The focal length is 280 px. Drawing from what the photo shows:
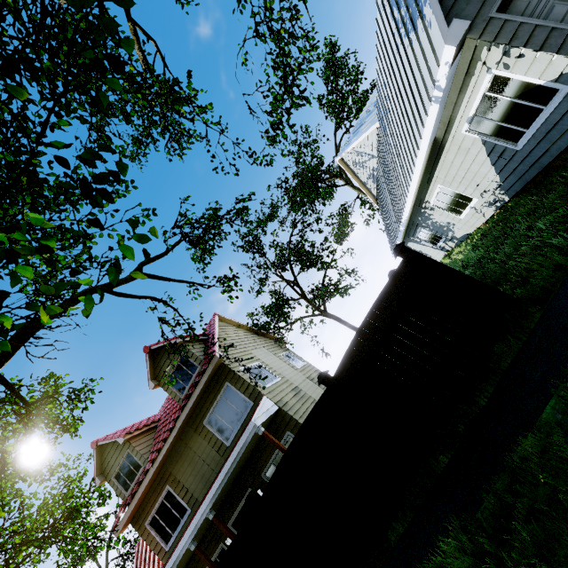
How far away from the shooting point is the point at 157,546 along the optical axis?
452 inches

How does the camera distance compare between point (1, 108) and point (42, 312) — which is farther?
point (1, 108)

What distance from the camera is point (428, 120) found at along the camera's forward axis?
694 centimetres

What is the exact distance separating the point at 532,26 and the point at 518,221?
384cm

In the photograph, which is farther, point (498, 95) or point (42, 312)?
point (498, 95)

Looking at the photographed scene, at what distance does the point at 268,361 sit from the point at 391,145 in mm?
11398

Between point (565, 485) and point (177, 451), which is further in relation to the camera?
point (177, 451)

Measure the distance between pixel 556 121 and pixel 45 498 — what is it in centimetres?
1887

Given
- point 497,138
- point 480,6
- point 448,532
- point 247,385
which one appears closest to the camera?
point 448,532

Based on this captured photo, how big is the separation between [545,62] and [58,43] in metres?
9.98

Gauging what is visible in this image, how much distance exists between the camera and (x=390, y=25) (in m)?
7.83

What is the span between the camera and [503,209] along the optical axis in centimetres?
952

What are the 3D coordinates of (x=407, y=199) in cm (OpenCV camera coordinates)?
(502, -343, 1151)

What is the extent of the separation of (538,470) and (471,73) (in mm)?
6987

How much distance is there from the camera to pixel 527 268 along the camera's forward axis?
4.86m

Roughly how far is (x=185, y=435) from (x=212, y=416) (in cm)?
150

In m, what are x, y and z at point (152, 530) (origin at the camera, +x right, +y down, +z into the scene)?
(-5.40, 10.09, 11.64)

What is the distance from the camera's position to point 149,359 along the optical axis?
12.4 m

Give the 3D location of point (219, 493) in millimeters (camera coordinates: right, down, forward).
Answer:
(-2051, 6692, 9055)

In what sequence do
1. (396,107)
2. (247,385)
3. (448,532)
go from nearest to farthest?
(448,532)
(396,107)
(247,385)

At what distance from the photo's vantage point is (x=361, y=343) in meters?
5.30

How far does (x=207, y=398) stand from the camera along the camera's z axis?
11.6 meters

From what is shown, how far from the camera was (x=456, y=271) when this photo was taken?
4.89 m
